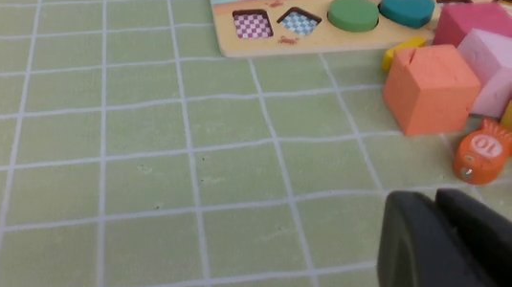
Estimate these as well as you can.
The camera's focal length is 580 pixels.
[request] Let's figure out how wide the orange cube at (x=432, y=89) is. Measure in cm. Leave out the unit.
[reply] 5
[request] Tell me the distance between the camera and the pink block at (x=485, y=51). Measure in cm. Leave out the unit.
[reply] 32
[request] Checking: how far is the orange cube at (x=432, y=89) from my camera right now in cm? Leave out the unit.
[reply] 30
